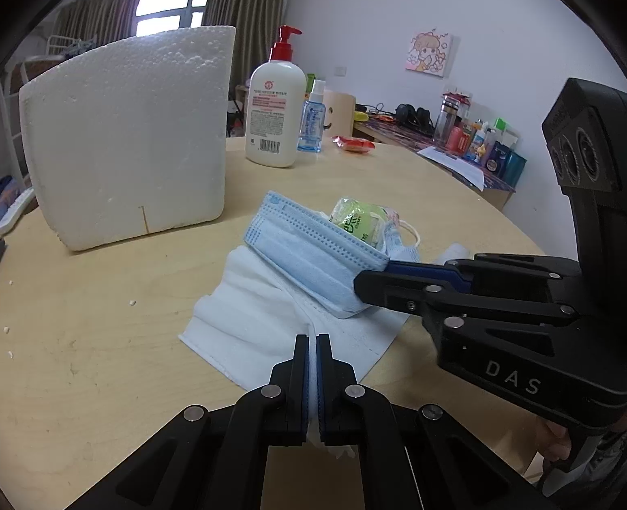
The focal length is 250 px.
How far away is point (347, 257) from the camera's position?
0.456 feet

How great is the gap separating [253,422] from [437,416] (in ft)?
0.182

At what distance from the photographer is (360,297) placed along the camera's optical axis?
0.131m

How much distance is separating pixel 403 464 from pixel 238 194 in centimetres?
25.8

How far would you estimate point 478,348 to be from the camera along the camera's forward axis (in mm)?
61

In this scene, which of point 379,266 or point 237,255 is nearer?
point 379,266

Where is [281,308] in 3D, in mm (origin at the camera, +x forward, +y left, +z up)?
(140, 19, -30)

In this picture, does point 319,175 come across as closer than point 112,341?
No

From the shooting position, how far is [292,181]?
11.49 inches

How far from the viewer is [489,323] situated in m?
0.066

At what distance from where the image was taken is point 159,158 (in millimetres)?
145

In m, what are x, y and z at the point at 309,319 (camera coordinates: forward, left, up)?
(0.137, 0.002, -0.036)

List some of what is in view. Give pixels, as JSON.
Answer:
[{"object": "round table", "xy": [86, 343]}]

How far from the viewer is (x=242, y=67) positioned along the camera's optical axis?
2532 millimetres

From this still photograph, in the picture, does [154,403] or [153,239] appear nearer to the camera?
[154,403]

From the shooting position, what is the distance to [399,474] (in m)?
0.038

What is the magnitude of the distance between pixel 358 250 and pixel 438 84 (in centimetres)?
140.9

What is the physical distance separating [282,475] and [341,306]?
0.319ft
